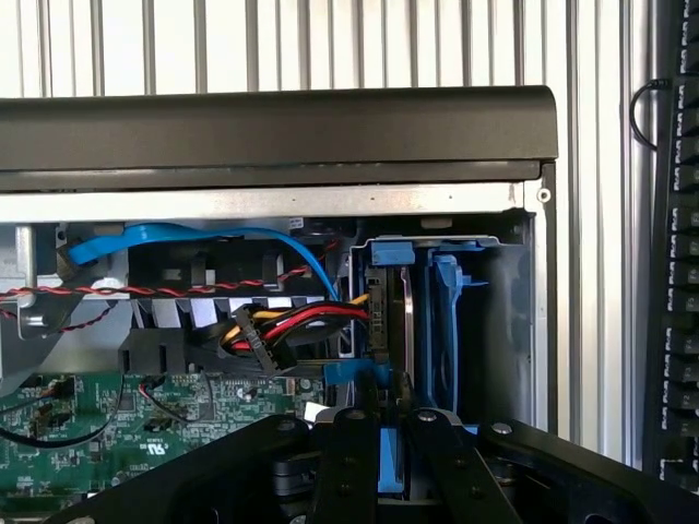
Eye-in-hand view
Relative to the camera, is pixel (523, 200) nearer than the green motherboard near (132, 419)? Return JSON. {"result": true}
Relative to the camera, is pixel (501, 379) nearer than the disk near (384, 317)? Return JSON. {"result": false}
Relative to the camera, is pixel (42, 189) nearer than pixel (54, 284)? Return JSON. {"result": true}
